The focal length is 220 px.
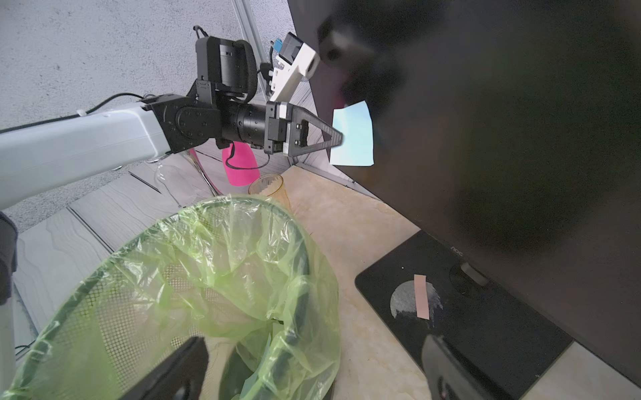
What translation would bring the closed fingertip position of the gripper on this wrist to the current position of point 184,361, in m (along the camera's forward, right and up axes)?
(-0.021, -0.045, 0.003)

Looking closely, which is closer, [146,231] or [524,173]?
[524,173]

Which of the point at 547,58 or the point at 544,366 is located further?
the point at 544,366

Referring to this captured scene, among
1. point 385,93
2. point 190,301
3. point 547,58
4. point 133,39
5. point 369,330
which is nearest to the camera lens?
point 547,58

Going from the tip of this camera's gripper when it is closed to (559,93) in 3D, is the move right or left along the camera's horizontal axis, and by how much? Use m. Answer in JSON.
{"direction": "right", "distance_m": 0.127}

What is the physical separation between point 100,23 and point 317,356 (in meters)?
0.636

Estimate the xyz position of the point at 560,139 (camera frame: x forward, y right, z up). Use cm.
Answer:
(12.5, 13.6, 3.5)

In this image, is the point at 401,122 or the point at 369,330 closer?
the point at 401,122

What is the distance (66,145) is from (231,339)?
284 mm

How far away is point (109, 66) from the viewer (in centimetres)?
44.5

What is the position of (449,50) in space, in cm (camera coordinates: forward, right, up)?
(15.6, 9.2, 10.1)

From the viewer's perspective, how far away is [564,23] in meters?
0.106

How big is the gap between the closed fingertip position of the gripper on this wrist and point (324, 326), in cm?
7.2

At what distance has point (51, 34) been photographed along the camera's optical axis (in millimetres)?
388

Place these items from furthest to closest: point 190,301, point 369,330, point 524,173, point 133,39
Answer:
point 133,39 → point 369,330 → point 190,301 → point 524,173

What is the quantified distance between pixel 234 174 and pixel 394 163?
0.392 metres

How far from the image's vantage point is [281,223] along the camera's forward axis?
0.734 ft

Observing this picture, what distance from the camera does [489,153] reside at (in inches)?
6.47

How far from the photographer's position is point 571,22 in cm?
10.4

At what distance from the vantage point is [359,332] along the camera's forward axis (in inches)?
14.59

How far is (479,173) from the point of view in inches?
6.99

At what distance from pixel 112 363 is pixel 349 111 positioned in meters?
0.358

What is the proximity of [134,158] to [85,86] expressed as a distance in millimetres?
333

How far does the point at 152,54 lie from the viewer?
480 millimetres

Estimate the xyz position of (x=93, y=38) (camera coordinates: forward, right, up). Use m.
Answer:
(0.418, -0.417, 0.293)

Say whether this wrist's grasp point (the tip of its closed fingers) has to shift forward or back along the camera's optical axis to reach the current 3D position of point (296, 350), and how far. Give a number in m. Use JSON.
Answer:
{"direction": "forward", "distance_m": 0.044}

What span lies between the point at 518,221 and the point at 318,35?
0.271 metres
